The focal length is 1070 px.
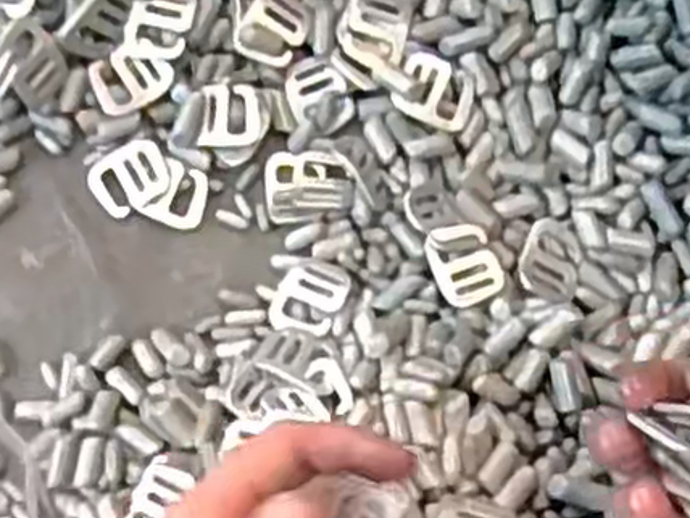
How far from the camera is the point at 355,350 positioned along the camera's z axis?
1.386ft

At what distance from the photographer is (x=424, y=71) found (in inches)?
17.74

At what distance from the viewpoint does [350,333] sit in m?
0.428

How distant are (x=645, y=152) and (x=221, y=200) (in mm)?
179

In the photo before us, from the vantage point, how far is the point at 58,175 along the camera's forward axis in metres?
0.456

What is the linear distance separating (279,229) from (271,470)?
16.1 cm

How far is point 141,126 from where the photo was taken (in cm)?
45.4

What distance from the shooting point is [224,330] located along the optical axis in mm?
439

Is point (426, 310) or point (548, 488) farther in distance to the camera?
point (426, 310)

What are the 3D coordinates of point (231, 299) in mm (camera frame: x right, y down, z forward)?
(-47, 17, 443)

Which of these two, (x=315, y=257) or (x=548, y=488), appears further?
(x=315, y=257)

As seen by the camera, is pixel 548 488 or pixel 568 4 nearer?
pixel 548 488

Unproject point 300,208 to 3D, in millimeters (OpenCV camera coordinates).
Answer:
(-19, -21, 446)

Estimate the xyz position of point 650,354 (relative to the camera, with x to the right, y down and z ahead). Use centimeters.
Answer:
(11.9, 3.7, 41.8)

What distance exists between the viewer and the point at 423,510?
0.382 m

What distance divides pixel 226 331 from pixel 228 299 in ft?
0.046

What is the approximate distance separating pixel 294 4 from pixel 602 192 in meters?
0.152

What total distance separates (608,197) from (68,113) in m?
0.230

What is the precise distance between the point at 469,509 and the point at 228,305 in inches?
5.21

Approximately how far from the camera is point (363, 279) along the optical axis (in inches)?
17.43

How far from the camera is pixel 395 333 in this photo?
0.428 meters
